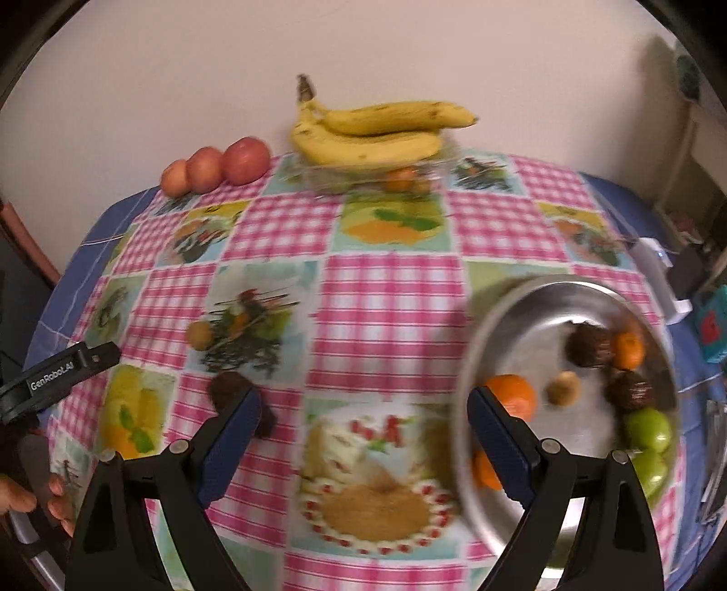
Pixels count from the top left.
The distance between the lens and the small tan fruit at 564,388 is 6 in.
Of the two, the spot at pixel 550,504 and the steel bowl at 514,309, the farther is the steel bowl at 514,309.
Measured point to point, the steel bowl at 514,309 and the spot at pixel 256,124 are 18 in apart.
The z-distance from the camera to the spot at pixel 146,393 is 8 in.
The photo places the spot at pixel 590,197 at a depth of 11 in.
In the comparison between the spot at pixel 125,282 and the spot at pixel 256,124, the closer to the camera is the spot at pixel 125,282.
